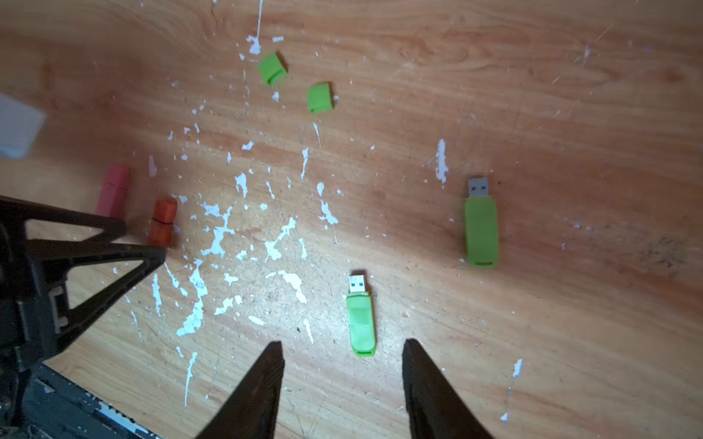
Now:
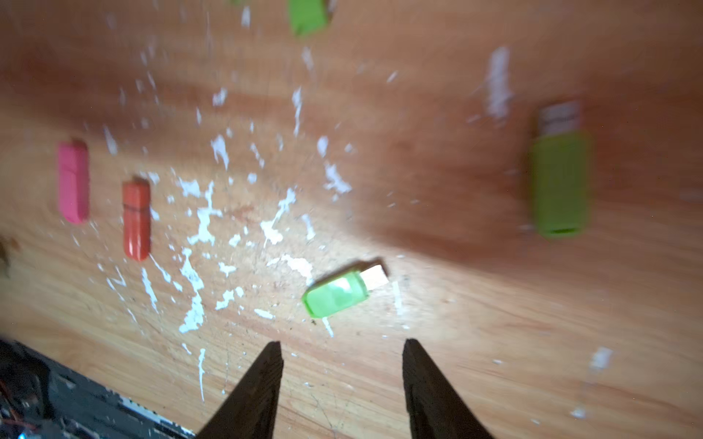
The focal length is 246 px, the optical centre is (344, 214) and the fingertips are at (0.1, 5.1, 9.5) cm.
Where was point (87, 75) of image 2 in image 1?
[145, 118]
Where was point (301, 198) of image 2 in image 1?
[300, 225]
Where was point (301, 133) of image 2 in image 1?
[305, 178]
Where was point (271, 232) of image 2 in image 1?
[272, 251]
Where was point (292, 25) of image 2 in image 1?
[308, 105]
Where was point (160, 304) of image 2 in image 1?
[164, 308]
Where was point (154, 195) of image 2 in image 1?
[179, 212]
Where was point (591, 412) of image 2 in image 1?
[514, 416]
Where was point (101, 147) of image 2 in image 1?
[143, 171]
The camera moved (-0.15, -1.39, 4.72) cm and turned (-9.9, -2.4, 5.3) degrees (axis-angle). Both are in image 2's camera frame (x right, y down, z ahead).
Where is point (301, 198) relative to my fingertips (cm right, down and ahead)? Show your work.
In image 1: (300, 225)
Lens distortion: small, but non-square pixels can throw off triangulation
Depth by eye ≈ 15.5 cm
Right of the camera = (x - centre x) * depth / focal length = (301 - 344) * 15.5 / 246 = -2.7 cm
Down from the camera = (y - centre y) * depth / focal length = (198 - 214) * 15.5 / 246 = -1.0 cm
From the fingertips = (right, down, depth) - fingertips = (-2.7, -1.0, 15.5) - (0.1, 5.1, 9.5) = (-2.8, -6.1, 6.0) cm
Is that point where the fingertips would close? no
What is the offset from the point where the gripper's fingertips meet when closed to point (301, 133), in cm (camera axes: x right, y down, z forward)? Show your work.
In image 1: (305, 178)
Lens distortion: small
With the camera's turn undone = (305, 178) rotated by (9.9, 2.4, -5.3) degrees = (309, 137)
Disparity in x = 309 - 301 = 8 px, too small to triangulate
Depth by eye ≈ 14.7 cm
Right of the camera ≈ -2.5 cm
Down from the camera ≈ -4.5 cm
From the fingertips = (right, down, depth) - fingertips = (-2.5, -4.5, 14.7) - (0.1, 5.1, 9.5) = (-2.6, -9.6, 5.2) cm
Is that point where the fingertips would close? no
